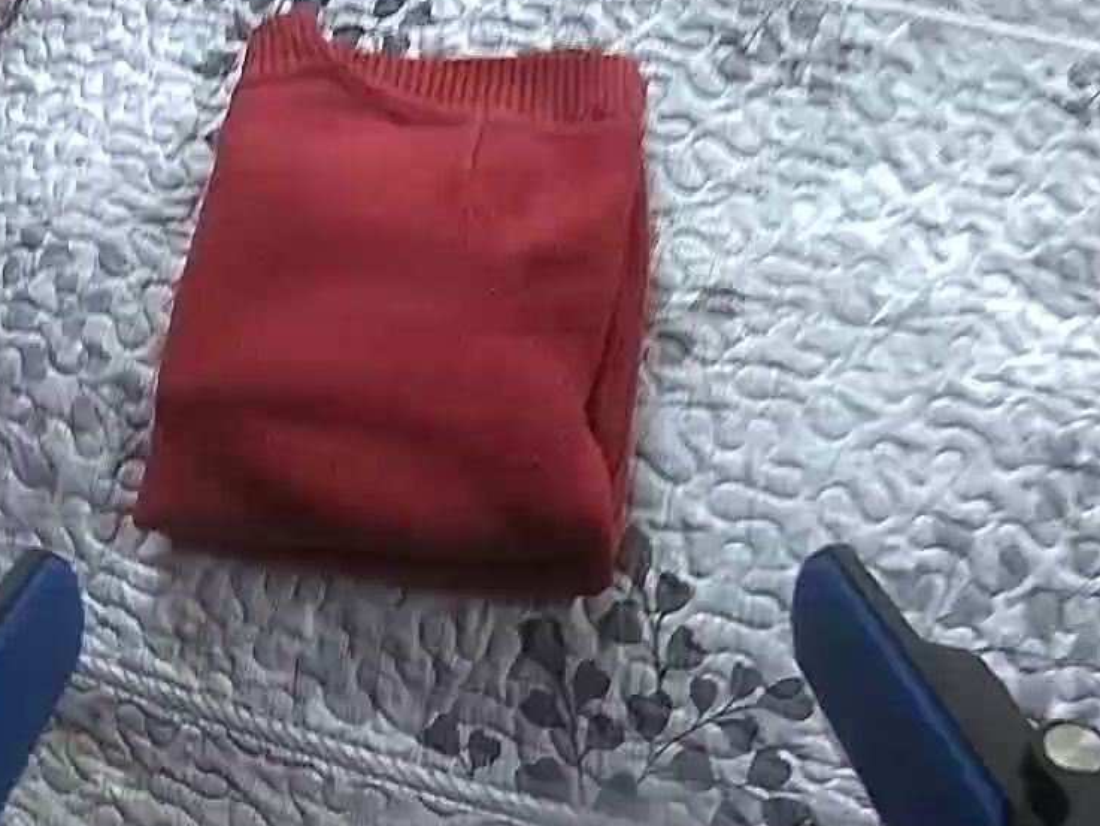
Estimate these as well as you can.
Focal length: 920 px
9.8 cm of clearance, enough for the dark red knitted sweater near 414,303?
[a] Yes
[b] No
[b] No
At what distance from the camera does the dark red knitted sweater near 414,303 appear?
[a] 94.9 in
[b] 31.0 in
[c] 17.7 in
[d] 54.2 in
[c] 17.7 in
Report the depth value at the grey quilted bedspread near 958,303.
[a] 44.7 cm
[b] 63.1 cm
[a] 44.7 cm
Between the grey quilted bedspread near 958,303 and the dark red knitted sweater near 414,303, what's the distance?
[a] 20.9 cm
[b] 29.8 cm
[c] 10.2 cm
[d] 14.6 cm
[b] 29.8 cm
